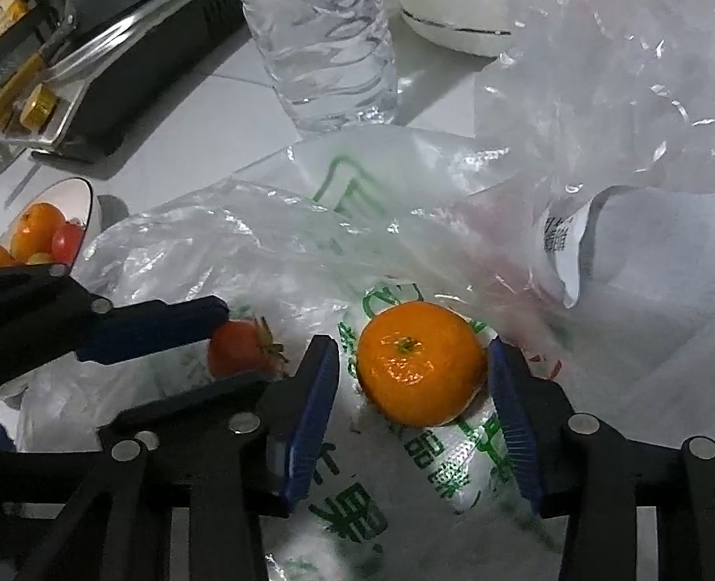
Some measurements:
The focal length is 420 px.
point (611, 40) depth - 2.8 in
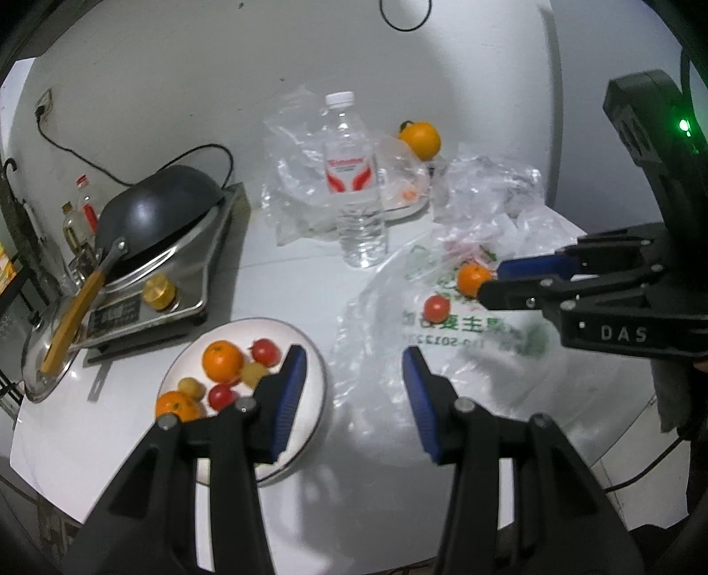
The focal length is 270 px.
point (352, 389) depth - 8.7 in
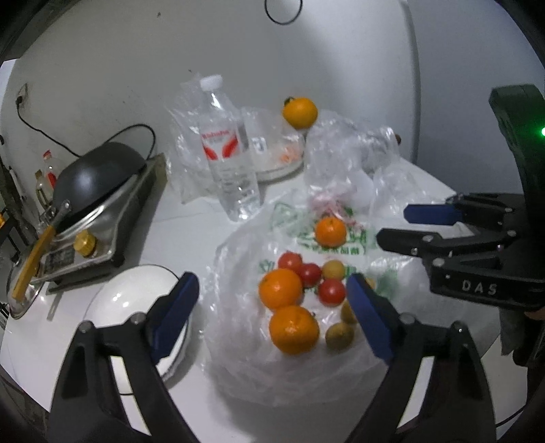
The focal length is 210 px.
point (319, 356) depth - 6.1 in
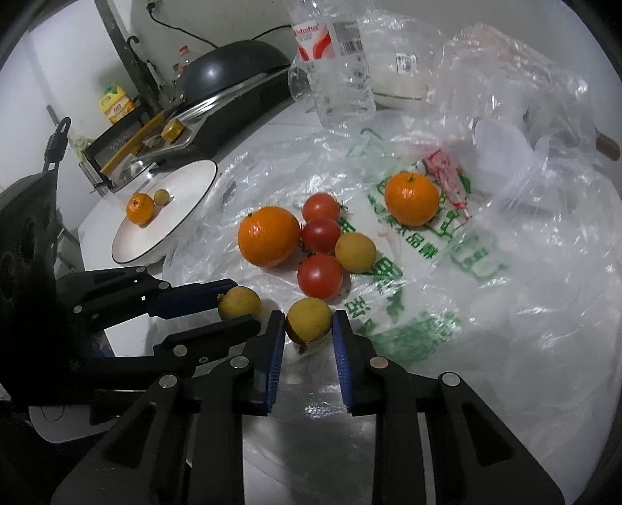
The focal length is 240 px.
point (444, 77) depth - 5.0 in
